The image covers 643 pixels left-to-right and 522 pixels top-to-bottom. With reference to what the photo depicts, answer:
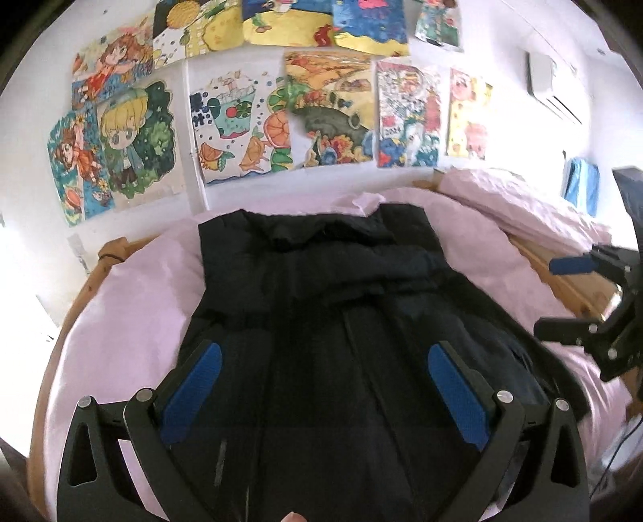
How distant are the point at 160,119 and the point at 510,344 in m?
0.863

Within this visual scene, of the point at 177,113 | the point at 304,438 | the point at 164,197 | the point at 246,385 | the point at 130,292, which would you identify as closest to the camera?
the point at 304,438

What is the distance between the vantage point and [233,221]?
1.573 ft

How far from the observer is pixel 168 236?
1.538 feet

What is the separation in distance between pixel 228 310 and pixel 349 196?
1.488 ft

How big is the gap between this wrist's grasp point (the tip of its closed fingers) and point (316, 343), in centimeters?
20.3

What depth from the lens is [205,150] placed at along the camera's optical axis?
0.540 meters

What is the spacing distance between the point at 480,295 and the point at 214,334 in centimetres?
44.1

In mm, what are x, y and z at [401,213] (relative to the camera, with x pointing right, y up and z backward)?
(183, 128, -551)

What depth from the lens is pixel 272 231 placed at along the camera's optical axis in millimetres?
465

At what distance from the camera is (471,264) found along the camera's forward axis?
18.13 inches

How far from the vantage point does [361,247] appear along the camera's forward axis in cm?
43.6

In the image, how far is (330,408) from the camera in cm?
22.8

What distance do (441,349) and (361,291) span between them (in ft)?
0.953

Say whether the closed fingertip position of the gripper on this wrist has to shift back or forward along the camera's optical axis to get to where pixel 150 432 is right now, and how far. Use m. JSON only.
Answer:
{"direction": "back", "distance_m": 0.085}

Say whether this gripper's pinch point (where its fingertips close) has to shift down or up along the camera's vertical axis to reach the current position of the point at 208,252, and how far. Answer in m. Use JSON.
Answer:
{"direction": "up", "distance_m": 0.062}

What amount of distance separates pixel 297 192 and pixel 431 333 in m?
0.534

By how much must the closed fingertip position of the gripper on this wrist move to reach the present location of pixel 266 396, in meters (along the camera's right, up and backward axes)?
(-0.063, -0.109, -0.112)

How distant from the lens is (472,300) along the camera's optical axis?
37.1 cm

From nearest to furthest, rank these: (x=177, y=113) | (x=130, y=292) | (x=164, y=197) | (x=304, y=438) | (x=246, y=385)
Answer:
(x=304, y=438) < (x=246, y=385) < (x=130, y=292) < (x=177, y=113) < (x=164, y=197)

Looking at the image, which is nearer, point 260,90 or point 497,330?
point 497,330

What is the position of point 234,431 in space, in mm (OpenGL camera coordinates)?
(-91, -168, -200)

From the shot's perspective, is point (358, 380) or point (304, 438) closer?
point (304, 438)

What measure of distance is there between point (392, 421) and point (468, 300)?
26.5cm

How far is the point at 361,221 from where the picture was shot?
0.498 meters

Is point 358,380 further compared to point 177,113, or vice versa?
point 177,113

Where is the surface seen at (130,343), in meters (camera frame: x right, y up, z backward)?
(-0.276, -0.109, -0.260)
